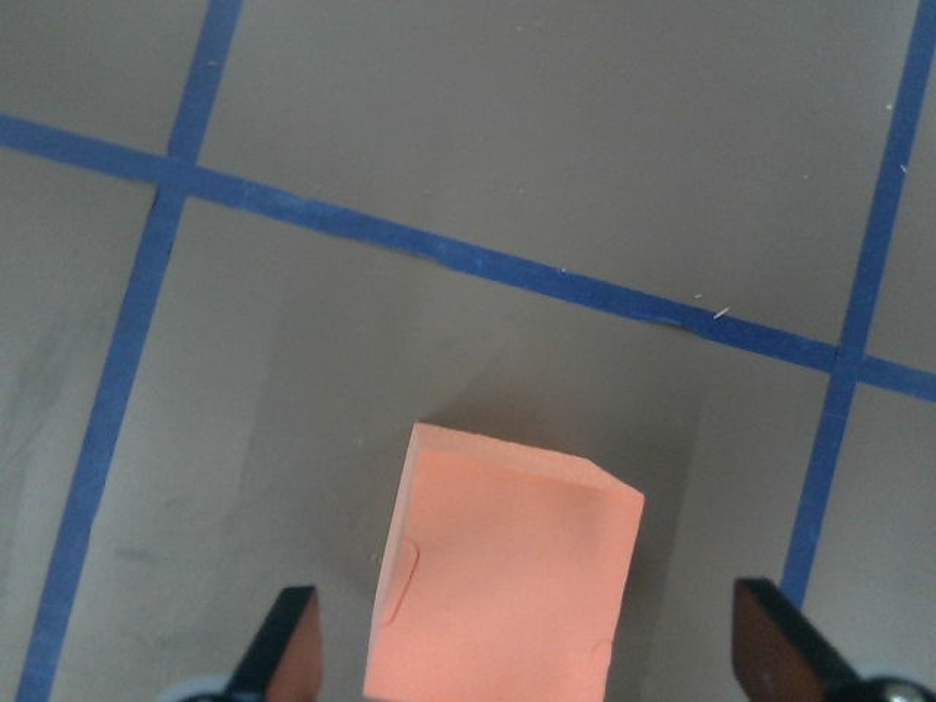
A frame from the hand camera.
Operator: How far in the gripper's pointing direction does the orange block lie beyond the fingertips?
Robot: The orange block: 0.8 cm.
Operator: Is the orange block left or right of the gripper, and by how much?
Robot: Close to 0.2 cm left.
